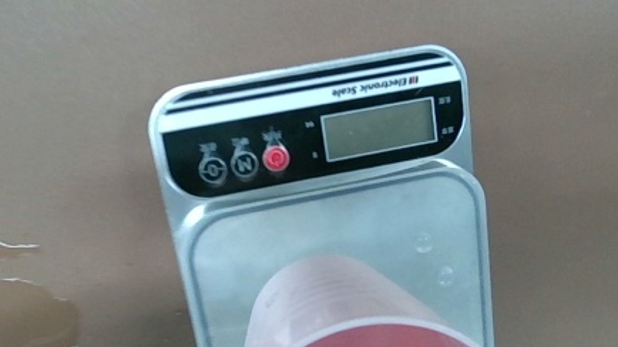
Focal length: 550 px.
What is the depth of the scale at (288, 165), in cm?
26.2
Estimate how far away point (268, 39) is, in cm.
25.9
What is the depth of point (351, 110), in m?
0.254
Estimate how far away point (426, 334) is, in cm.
20.0
